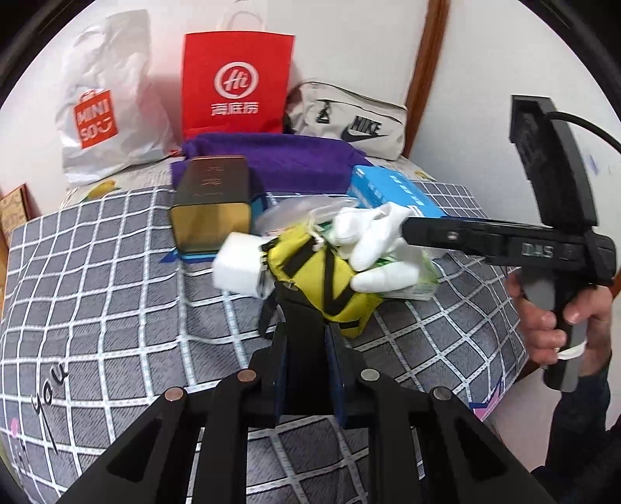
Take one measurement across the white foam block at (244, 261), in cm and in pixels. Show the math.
True size ≈ 5.4 cm
Edges: (240, 293), (249, 234)
Size in pixels = √((249 - 240)² + (293 - 234)²) = 60 px
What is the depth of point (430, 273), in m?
0.216
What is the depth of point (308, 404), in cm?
9.5
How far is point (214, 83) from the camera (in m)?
0.342
